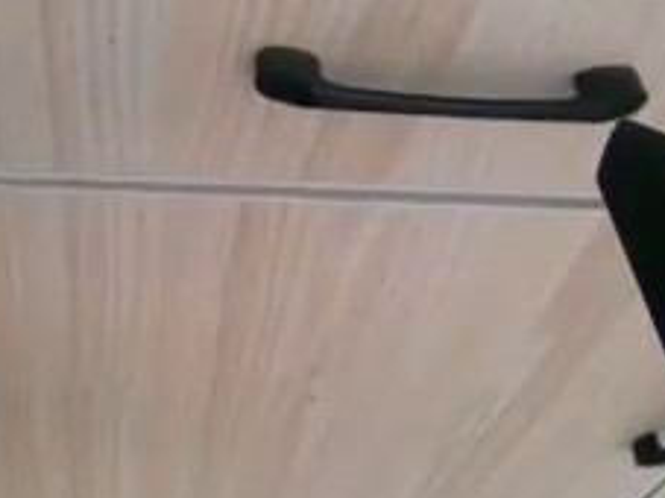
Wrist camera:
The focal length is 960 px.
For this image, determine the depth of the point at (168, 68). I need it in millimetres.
approximately 336 millimetres
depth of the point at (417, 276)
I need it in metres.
approximately 0.48 metres
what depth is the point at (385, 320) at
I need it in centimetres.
approximately 51 centimetres
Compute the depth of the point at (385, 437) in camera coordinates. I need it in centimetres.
approximately 62 centimetres
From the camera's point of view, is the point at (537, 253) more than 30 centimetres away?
yes
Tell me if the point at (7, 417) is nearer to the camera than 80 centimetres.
yes
